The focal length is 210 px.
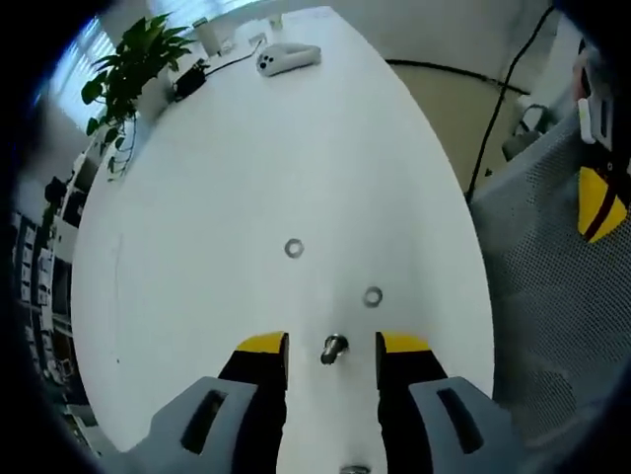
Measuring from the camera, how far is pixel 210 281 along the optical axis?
8.11 inches

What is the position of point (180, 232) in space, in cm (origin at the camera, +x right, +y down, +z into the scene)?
(-20.3, -1.0, 23.4)

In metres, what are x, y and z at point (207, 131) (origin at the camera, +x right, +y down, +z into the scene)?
(-0.221, -0.196, 0.295)

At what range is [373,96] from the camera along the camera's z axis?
263 millimetres

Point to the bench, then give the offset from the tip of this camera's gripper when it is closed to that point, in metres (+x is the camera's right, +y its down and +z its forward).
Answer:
(197,197), offset (-0.181, -0.109, 0.122)

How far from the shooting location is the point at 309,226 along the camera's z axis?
209 mm

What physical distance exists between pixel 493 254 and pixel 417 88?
172.1 cm

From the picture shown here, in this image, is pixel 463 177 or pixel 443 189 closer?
pixel 443 189

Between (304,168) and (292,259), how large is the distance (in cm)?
10.7

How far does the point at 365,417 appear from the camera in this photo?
144 mm

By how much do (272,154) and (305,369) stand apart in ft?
0.823

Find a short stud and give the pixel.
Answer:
(333, 348)

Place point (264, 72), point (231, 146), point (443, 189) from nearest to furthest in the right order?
point (443, 189) < point (231, 146) < point (264, 72)

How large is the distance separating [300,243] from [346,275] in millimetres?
55

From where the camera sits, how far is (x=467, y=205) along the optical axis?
0.201m

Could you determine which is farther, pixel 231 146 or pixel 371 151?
pixel 231 146

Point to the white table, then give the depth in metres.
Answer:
[246, 178], 0.241 metres

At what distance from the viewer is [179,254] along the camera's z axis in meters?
0.223

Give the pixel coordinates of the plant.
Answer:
[133, 64]

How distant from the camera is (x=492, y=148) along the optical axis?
960 millimetres

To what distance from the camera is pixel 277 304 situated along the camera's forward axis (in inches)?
7.46
